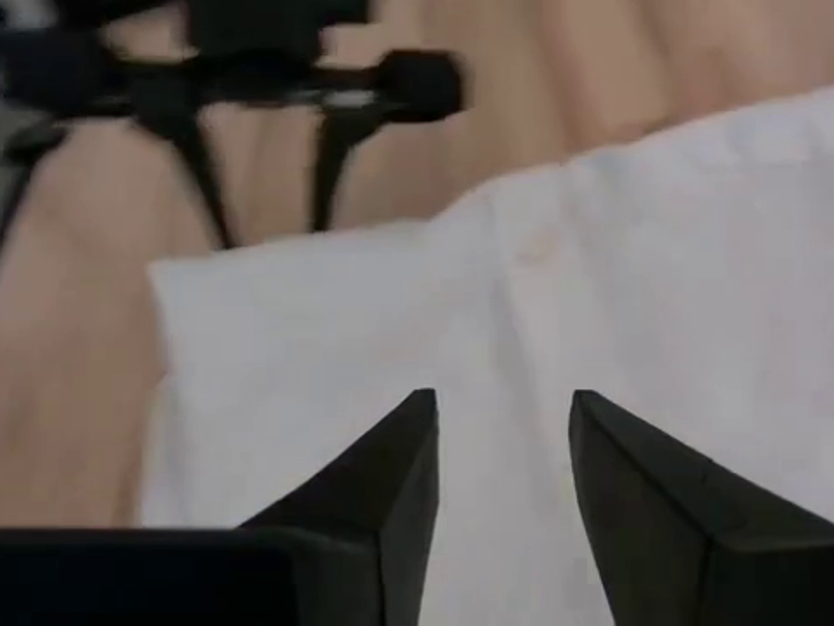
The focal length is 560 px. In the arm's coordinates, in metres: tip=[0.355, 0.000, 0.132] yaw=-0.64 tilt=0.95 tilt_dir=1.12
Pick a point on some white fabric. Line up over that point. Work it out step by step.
White fabric: at (735, 272)
Where the gripper would land: (563, 542)
Error right in the image ≈ 0.093 m
Error up in the image ≈ 0.116 m
Image right, in the arm's axes = (cos(yaw), sin(yaw)) = (cos(-0.64), sin(-0.64)) = (0.802, -0.597)
Image up, in the arm's axes = (-sin(yaw), cos(yaw)) = (0.597, 0.802)
Move = error right × image right + error up × image up = 0.093 × (0.802, -0.597) + 0.116 × (0.597, 0.802) = (0.144, 0.038) m
New position = tip + move = (0.355, 0.000) + (0.144, 0.038) = (0.499, 0.038) m
Distance to move = √(0.144² + 0.038²) = 0.149 m
Lined up before moving (within 0.02 m)? 0.149 ≥ 0.02, so no
